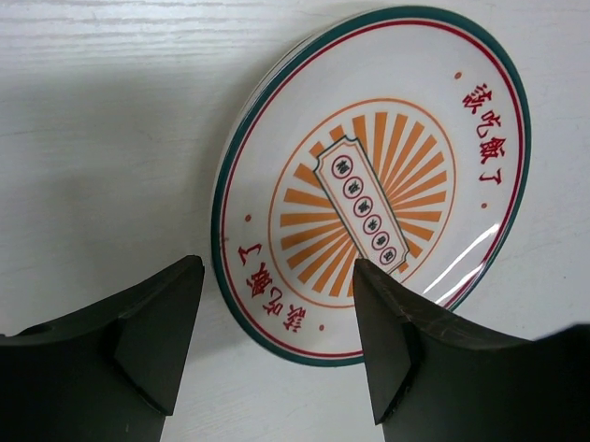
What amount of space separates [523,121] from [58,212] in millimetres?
233

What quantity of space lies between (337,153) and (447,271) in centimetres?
11.5

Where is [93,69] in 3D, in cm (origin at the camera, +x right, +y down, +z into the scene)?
(-7.3, -5.5, 13.1)

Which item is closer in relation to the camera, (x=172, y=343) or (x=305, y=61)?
(x=172, y=343)

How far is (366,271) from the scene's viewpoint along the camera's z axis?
126mm

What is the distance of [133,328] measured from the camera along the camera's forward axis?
3.41 inches

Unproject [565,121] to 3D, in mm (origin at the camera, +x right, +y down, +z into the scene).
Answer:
(183, -67, 249)

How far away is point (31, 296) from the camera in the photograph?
151 mm

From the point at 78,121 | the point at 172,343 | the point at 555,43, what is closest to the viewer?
the point at 172,343

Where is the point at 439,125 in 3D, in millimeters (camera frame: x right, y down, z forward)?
(73, -48, 185)

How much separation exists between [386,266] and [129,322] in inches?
6.04

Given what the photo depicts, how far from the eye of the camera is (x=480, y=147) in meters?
0.199

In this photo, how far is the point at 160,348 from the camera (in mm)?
104

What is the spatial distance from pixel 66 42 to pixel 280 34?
0.260ft

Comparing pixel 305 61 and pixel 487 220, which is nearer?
pixel 305 61

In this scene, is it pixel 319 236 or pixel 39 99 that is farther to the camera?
pixel 319 236

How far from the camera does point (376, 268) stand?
12.7 cm

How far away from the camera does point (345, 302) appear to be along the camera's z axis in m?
0.204

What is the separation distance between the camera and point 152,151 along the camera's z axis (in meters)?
0.150

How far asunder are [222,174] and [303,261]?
6.4 centimetres

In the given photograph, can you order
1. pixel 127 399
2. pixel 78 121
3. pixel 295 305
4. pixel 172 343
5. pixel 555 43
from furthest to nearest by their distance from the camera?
1. pixel 555 43
2. pixel 295 305
3. pixel 78 121
4. pixel 172 343
5. pixel 127 399

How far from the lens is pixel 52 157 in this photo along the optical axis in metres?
0.136

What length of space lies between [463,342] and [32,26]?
0.155m
